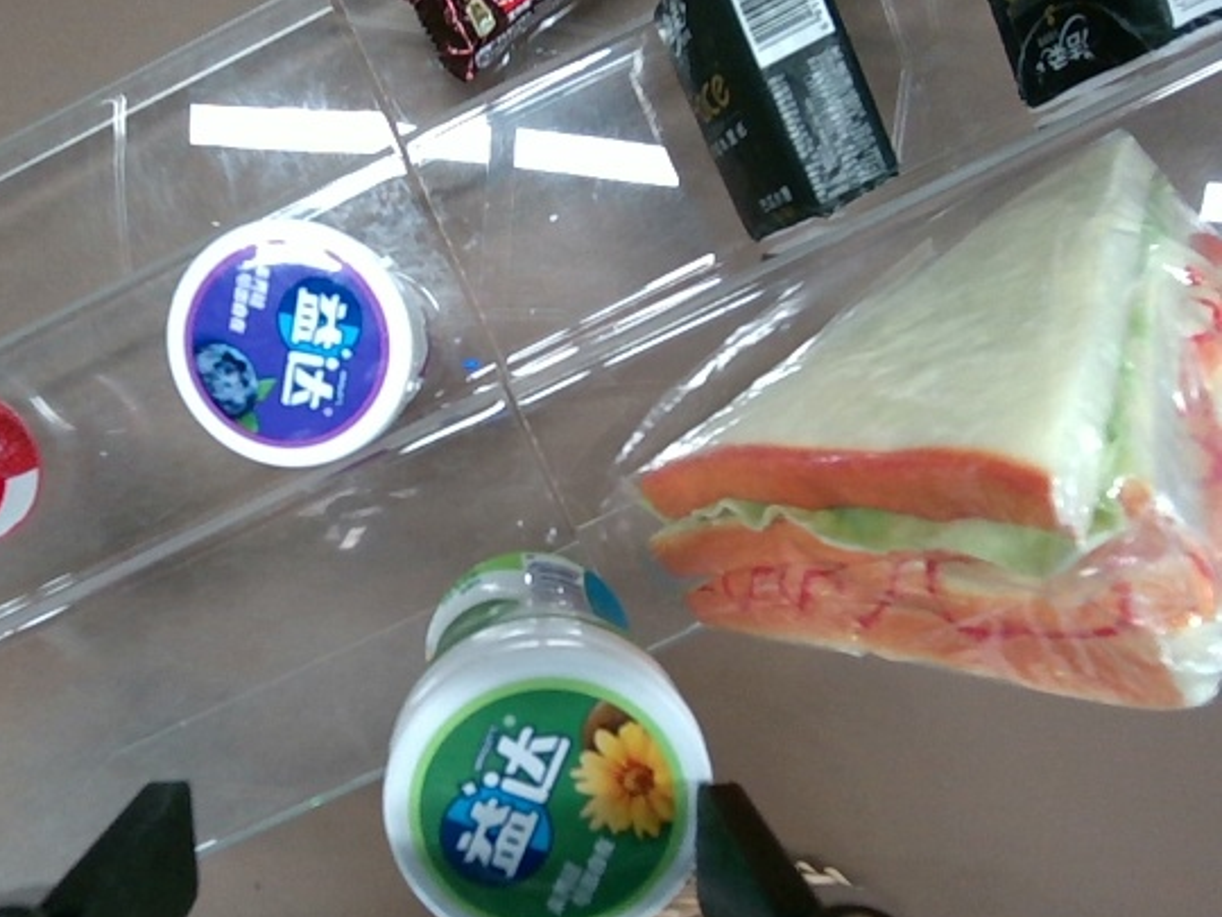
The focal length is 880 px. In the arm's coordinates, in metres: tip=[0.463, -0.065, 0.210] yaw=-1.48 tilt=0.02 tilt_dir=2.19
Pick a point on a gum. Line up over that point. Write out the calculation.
Gum: at (546, 820)
Where the gripper would land: (453, 790)
Error right in the image ≈ 0.016 m
Error up in the image ≈ 0.001 m
Image right, in the arm's axes = (cos(yaw), sin(yaw)) = (cos(-1.48), sin(-1.48)) = (0.091, -0.996)
Image up, in the arm's axes = (-sin(yaw), cos(yaw)) = (0.996, 0.091)
Move = error right * image right + error up * image up = 0.016 * (0.091, -0.996) + 0.001 * (0.996, 0.091) = (0.002, -0.016) m
Goal = tip + move = (0.463, -0.065) + (0.002, -0.016) = (0.465, -0.081) m
Distance to move = sqrt(0.002^2 + (-0.016)^2) = 0.016 m
Lined up before moving (within 0.02 m)? 0.016 < 0.02, so yes
